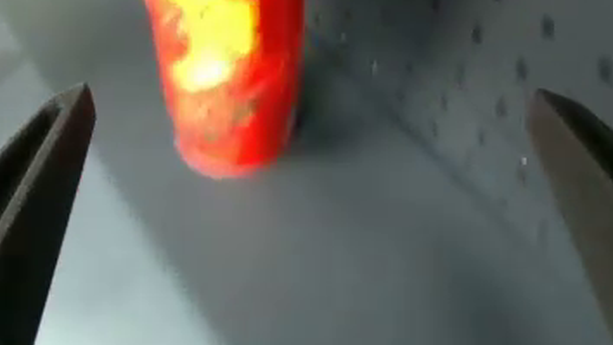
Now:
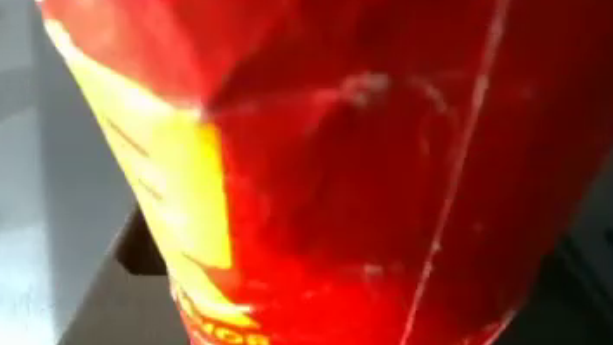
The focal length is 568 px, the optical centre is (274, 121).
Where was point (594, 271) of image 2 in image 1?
[344, 61]
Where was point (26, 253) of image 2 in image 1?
hidden
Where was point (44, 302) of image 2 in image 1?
hidden
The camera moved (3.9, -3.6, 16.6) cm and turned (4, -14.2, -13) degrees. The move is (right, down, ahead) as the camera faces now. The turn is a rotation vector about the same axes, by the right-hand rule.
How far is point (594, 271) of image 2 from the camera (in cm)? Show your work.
In image 1: (344, 61)
Lens distortion: small
Corrected for the turn = (344, 61) rotated by (-4, 14.2, 13) degrees = (501, 133)
Parallax in y = 133 − 271 = -138 px
Pixels from centre = 133 − 121 = 12 px
Depth = (focal length × move down − pixels from centre × move ahead) / parallax = (568 × (-3.6) − 12 × 16.6) / (-138) = (-2044.8 − 199.2) / (-138) = -2244 / (-138) = 16.3 cm
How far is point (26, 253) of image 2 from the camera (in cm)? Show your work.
In image 1: hidden, so can't triangulate
Depth by eye ≈ 18.7 cm
